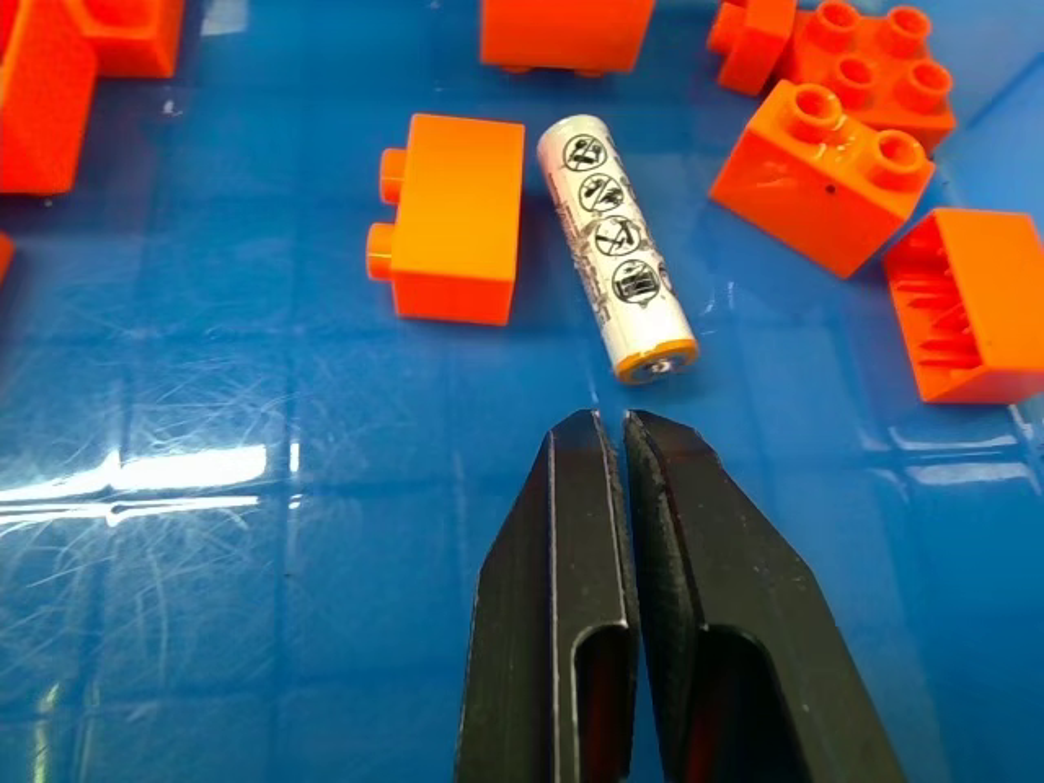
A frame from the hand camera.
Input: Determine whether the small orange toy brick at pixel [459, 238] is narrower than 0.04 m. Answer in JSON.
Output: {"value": true}
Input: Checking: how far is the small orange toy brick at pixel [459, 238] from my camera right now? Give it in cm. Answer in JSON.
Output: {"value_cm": 11.0}
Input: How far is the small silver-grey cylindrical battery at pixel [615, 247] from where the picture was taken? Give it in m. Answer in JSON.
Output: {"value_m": 0.118}
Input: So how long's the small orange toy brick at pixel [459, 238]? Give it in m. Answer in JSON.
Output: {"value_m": 0.038}
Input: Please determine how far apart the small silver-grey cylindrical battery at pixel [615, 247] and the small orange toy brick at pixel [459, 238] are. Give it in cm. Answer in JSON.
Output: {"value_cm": 2.9}
